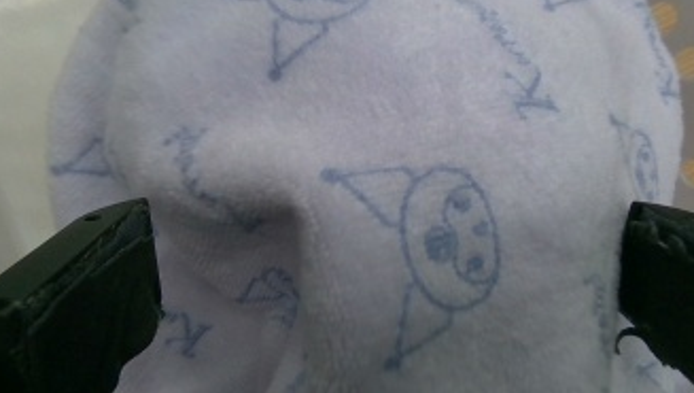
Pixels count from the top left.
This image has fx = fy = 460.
Depth to pixel [251, 54], please. Answer in cm. A rough figure will do. 7 centimeters.
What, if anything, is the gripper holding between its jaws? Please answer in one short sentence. The jaws are open and do not appear to be holding anything.
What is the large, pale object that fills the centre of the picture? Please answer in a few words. A soft, printed cloth
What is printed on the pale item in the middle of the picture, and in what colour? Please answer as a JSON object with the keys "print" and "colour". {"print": "cartoon faces and lettering", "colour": "blue"}
Depth to pixel [383, 296], please. Answer in cm. A rough figure will do. 6 centimeters.
Distance of the cloth at [387, 198] from the lens (cm)? A rough figure will do. 6 centimeters.
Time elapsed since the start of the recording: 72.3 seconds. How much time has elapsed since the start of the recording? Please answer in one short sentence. The elapsed time is 72.3 seconds.
Let me know the depth of pixel [204, 158]. Answer in cm. A rough figure will do. 7 centimeters.
